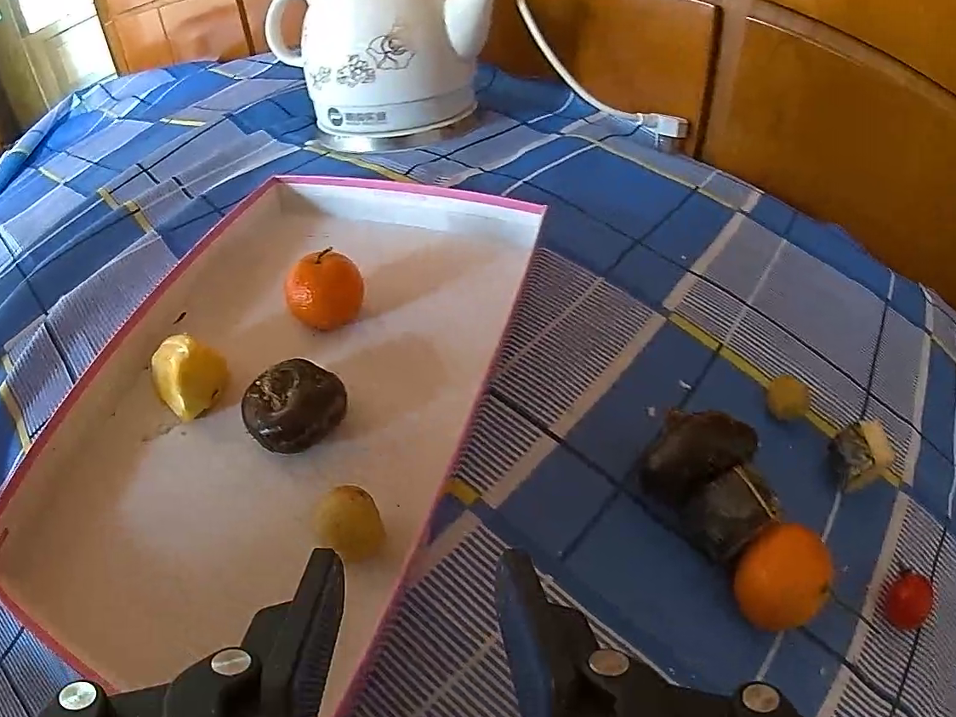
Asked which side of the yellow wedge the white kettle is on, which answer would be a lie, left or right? left
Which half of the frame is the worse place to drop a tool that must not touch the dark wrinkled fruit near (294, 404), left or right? left
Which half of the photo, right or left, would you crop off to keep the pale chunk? left
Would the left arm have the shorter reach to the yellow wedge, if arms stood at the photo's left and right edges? yes
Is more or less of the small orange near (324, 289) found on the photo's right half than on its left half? less
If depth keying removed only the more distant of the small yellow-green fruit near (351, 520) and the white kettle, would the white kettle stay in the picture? no
